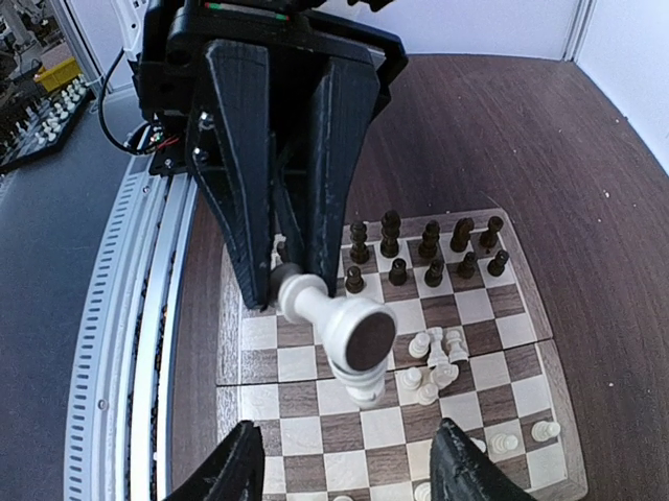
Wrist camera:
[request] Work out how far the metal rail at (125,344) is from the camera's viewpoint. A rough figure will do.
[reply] 31 centimeters
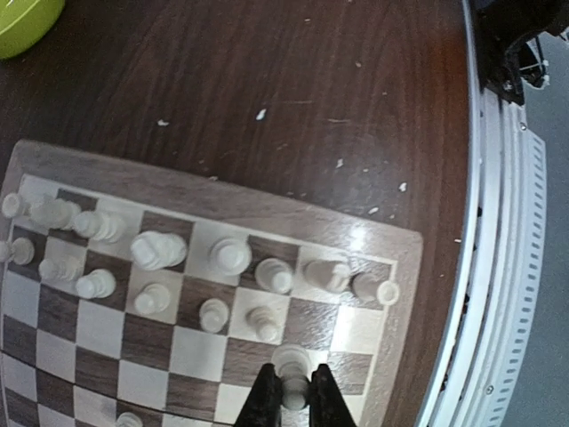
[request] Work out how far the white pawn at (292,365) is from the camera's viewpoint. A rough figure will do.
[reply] 9 centimeters
